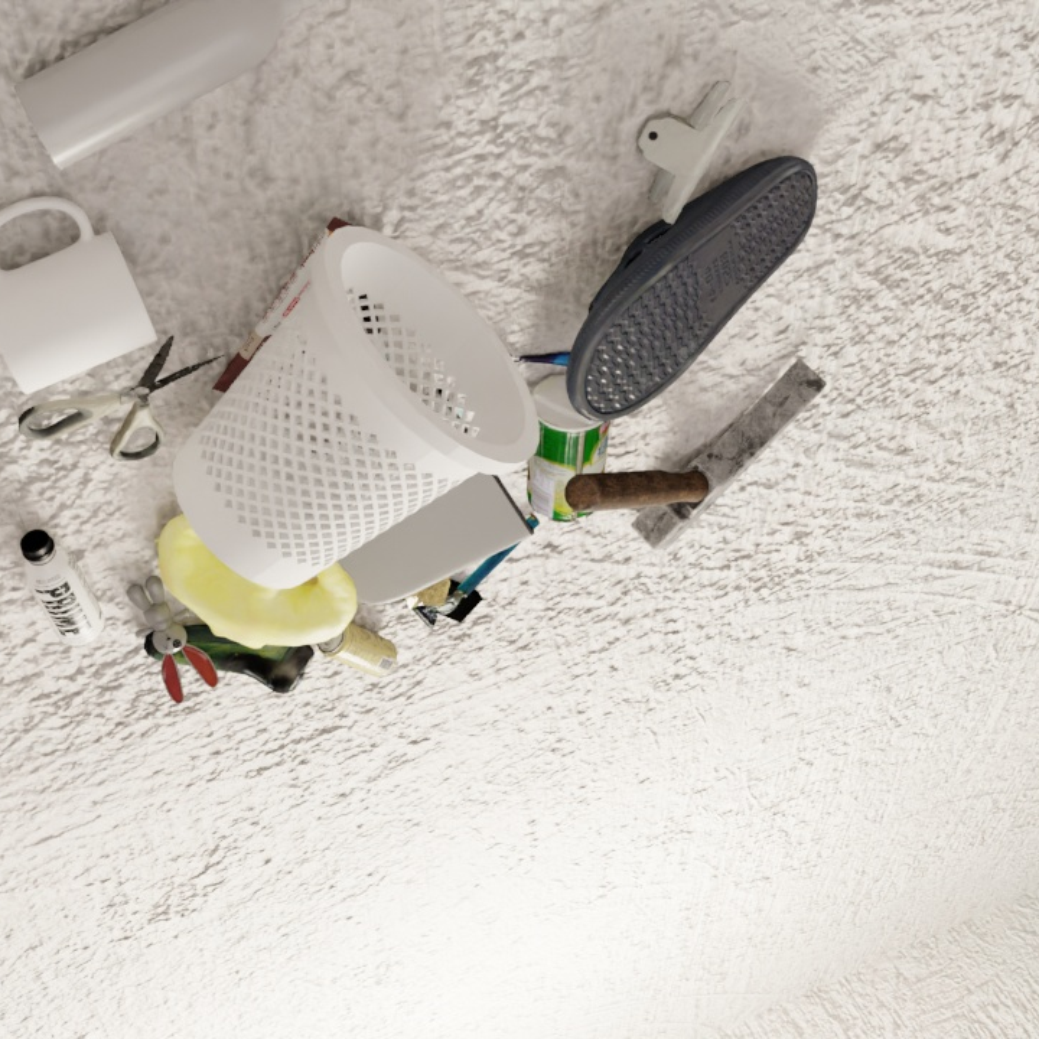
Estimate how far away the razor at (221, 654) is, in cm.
115.8
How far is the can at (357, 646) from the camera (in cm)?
123.9
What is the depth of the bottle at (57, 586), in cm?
103.0
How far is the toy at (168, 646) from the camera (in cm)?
110.7
